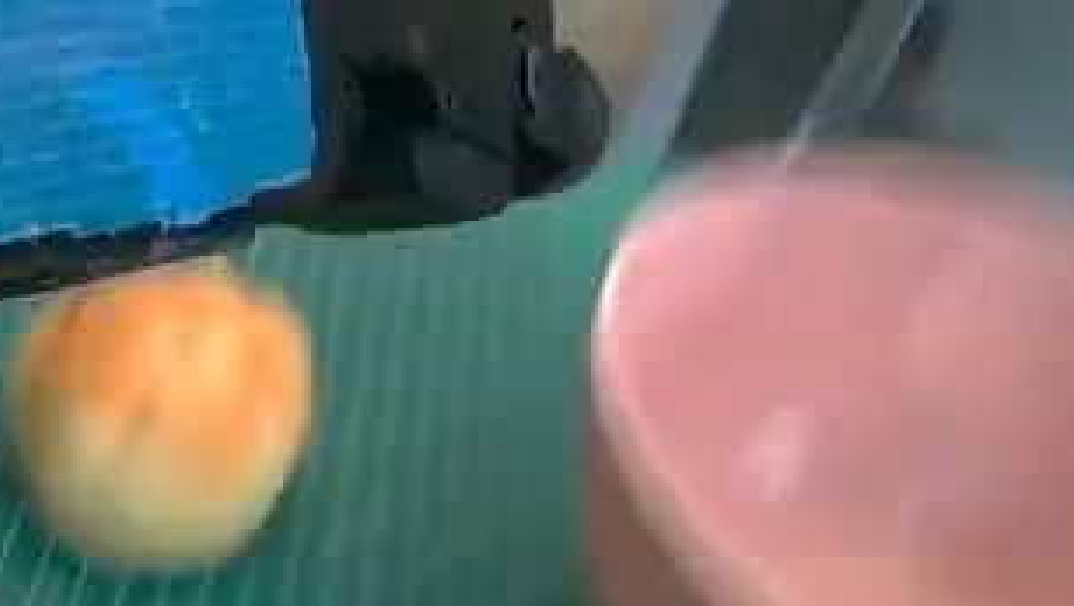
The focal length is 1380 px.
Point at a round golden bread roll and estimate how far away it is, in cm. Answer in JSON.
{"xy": [155, 390], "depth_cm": 30.4}
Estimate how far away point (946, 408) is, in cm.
36.4
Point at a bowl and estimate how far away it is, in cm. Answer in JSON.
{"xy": [1026, 604], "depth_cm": 35.6}
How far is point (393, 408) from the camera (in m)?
0.387
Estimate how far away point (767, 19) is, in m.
1.165
